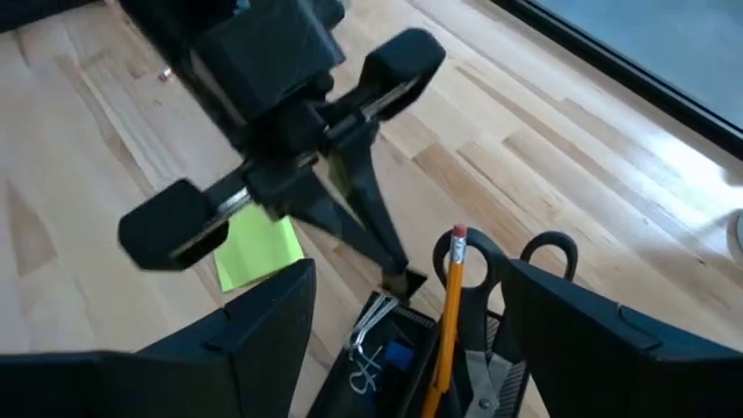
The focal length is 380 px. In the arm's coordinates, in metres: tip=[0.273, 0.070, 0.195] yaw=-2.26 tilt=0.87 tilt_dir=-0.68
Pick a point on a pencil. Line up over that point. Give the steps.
Pencil: at (442, 373)
Spot straight below the gripper: (397, 363)
Offset right in the image ≈ 0.024 m
Offset up in the image ≈ -0.014 m
Image right, in the arm's axes = (cos(yaw), sin(yaw)) = (cos(-2.26), sin(-2.26)) = (-0.636, -0.772)
Image up, in the arm's axes = (-sin(yaw), cos(yaw)) = (0.772, -0.636)
Move = offset right * image right + offset up * image up = 0.024 * (-0.636, -0.772) + (-0.014) * (0.772, -0.636) = (-0.026, -0.010) m
Target = tip + move = (0.273, 0.070) + (-0.026, -0.010) = (0.247, 0.060) m
Distance to move = sqrt((-0.026)^2 + (-0.010)^2) = 0.028 m
Already lined up (within 0.02 m)? 0.028 >= 0.02, so no
